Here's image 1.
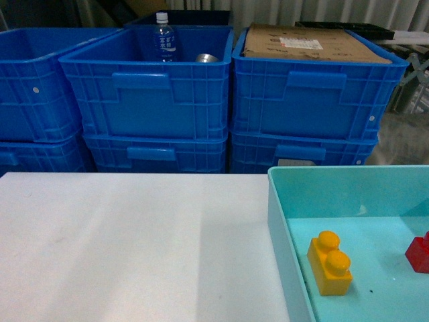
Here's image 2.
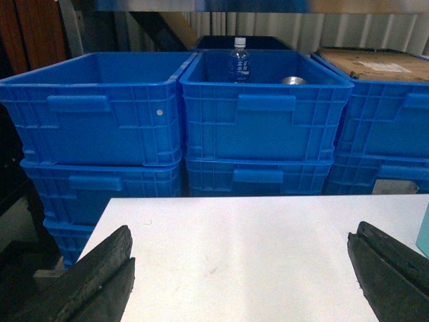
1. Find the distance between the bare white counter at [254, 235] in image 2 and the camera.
45.3 centimetres
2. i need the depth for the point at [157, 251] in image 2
42.1 centimetres
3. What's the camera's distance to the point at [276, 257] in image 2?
41.1 centimetres
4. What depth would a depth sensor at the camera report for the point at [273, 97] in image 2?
47.8 centimetres
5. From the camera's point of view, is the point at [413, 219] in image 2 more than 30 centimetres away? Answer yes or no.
Yes
